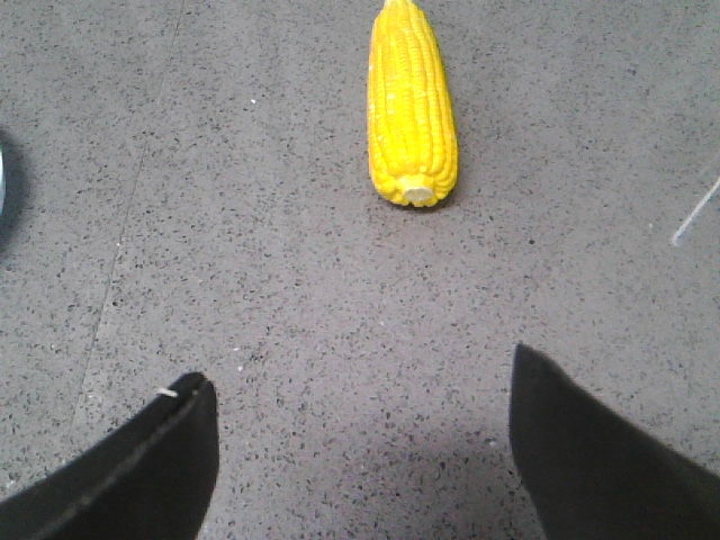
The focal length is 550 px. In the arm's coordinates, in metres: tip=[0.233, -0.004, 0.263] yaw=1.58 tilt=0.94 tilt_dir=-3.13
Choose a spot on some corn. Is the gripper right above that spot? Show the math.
Corn: pixel (411, 124)
Spot straight below the gripper: (373, 522)
Offset right in the picture ~ 0.027 m
Offset up in the picture ~ 0.195 m
Picture right, in the arm's axes = (cos(yaw), sin(yaw)) = (cos(1.58), sin(1.58)) = (-0.009, 1.000)
Picture up, in the arm's axes = (-sin(yaw), cos(yaw)) = (-1.000, -0.009)
Move = offset right * picture right + offset up * picture up = 0.027 * (-0.009, 1.000) + 0.195 * (-1.000, -0.009) = (-0.195, 0.025) m
Target = tip + move = (0.233, -0.004) + (-0.195, 0.025) = (0.038, 0.021) m
Distance to move = sqrt((-0.195)**2 + 0.025**2) = 0.197 m
Lined up (within 0.02 m)? 0.197 >= 0.02, so no
